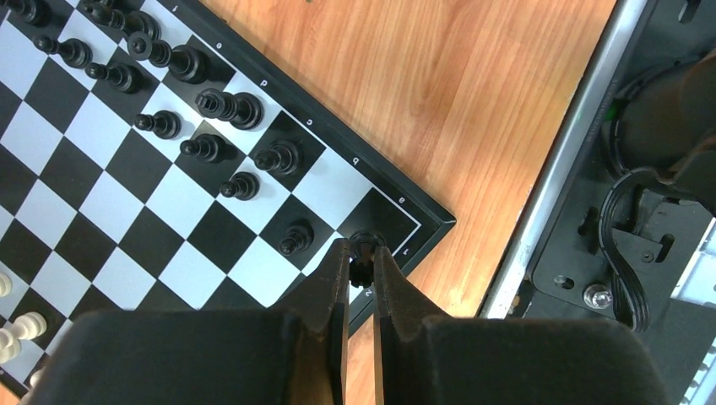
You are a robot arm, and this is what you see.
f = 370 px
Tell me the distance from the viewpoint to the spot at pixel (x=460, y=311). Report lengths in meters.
0.214
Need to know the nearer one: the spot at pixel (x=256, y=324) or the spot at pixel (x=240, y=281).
spot at pixel (x=256, y=324)
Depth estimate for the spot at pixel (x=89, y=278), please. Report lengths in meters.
0.223
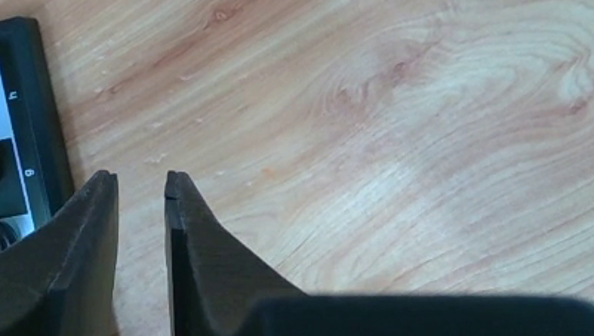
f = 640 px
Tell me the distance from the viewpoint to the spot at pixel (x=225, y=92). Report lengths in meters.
0.252
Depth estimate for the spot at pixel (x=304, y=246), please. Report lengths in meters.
0.262
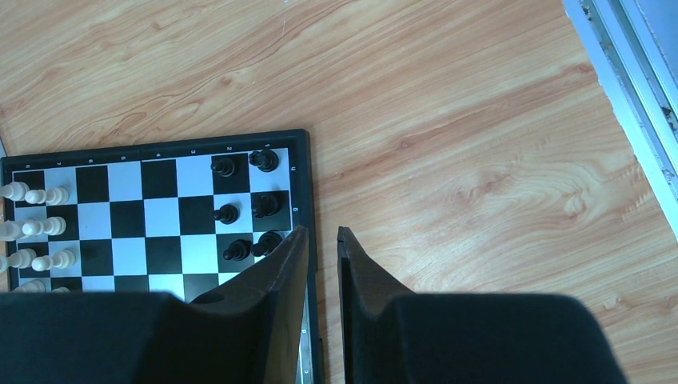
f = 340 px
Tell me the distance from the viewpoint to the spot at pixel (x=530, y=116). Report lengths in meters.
0.256
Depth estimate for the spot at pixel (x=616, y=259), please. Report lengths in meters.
0.248
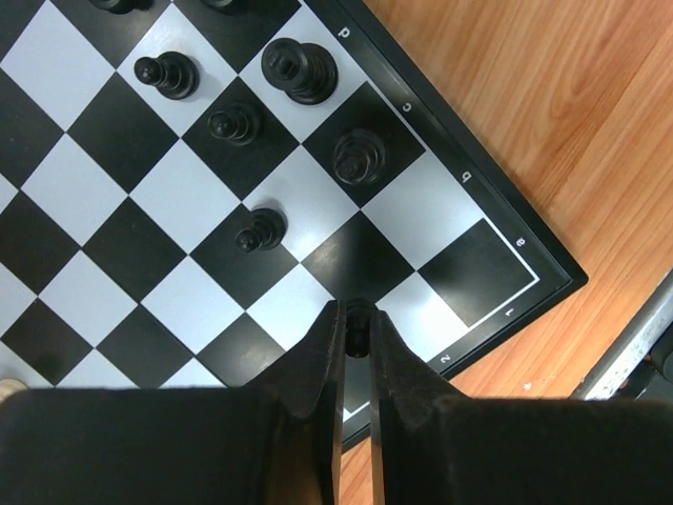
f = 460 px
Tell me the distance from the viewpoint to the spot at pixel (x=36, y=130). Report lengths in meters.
0.175
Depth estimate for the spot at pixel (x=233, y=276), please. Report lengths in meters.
0.182
